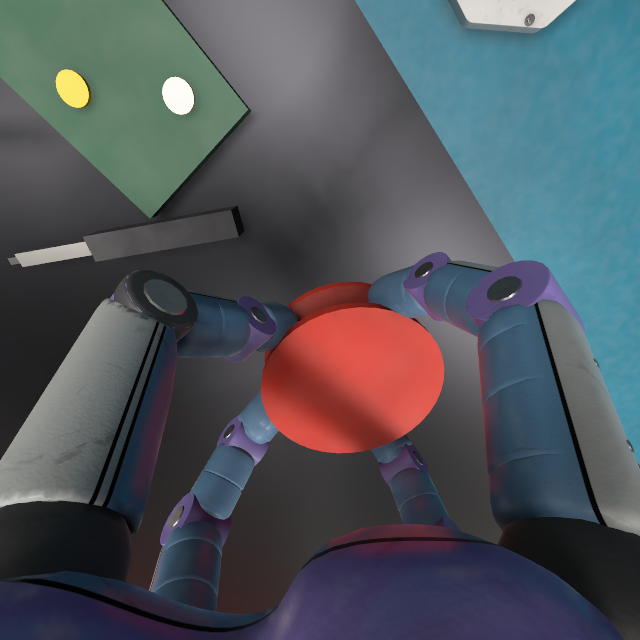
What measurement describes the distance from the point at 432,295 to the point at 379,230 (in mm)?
186

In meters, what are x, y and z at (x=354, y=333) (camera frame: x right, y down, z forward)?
(0.015, 0.006, 0.140)

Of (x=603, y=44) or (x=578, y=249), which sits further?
(x=578, y=249)

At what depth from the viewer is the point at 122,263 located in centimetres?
30.1

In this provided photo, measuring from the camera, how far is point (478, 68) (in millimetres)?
940

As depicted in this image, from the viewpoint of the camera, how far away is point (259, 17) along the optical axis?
8.50 inches

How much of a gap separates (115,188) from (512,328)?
31.4cm

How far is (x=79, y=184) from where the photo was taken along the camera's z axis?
0.268 meters

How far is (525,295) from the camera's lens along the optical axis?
0.078 metres

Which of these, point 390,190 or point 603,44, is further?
point 603,44

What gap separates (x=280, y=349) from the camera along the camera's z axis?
14.1 cm

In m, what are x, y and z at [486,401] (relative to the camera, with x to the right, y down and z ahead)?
(0.036, 0.018, 0.069)

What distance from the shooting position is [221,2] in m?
0.213

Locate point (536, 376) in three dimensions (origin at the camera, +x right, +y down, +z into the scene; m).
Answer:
(0.042, 0.011, 0.062)

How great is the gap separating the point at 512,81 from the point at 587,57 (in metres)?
0.208

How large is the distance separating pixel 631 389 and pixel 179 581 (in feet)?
6.853

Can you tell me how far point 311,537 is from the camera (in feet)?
1.715

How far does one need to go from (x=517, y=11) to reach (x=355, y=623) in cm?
128.8

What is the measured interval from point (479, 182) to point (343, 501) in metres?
1.090

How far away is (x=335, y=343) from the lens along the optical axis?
0.466 feet

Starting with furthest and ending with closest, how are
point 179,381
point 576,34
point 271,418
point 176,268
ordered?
1. point 576,34
2. point 179,381
3. point 176,268
4. point 271,418

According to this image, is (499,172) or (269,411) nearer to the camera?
(269,411)

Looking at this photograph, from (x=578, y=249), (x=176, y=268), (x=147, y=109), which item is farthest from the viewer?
(x=578, y=249)
